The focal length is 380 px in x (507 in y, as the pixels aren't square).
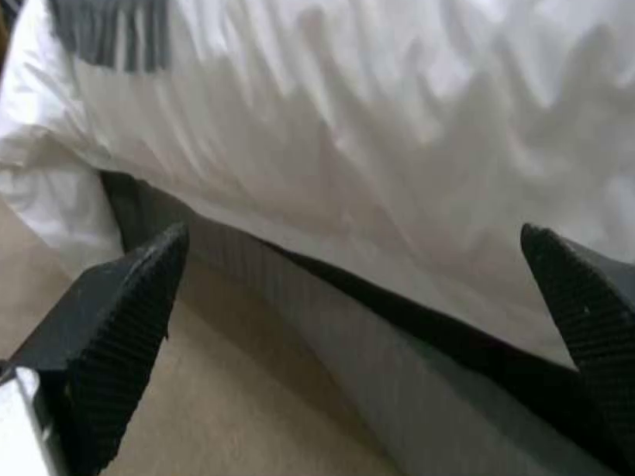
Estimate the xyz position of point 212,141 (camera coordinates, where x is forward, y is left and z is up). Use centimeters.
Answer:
(50.2, 14.0, 9.7)

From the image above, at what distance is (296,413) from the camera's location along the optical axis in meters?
0.637

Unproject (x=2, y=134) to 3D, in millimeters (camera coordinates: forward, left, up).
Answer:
(636, 529, 131)

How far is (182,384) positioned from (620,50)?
2.270 feet

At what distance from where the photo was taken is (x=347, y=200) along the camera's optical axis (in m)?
0.418

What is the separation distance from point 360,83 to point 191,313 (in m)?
0.593

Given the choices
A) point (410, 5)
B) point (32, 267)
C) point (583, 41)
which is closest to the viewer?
point (583, 41)

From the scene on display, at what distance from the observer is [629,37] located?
0.795 feet

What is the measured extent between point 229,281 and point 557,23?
74.4 cm

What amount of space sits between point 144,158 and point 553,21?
573mm

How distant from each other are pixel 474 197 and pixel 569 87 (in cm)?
9.1

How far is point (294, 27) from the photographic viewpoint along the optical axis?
1.269ft

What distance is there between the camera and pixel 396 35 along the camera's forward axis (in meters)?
0.331

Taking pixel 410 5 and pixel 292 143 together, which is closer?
pixel 410 5

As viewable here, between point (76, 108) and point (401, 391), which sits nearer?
point (401, 391)

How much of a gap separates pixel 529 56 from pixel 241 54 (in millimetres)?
295

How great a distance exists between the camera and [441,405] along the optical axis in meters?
0.471

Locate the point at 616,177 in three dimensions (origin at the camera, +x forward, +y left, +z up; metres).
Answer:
(0.258, -0.209, 0.031)

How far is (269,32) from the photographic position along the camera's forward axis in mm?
404

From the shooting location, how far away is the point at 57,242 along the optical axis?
78.9 centimetres

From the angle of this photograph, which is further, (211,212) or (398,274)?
(211,212)

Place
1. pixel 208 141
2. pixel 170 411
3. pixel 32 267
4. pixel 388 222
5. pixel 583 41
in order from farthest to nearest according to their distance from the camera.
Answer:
pixel 32 267
pixel 170 411
pixel 208 141
pixel 388 222
pixel 583 41

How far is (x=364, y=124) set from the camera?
1.198 ft
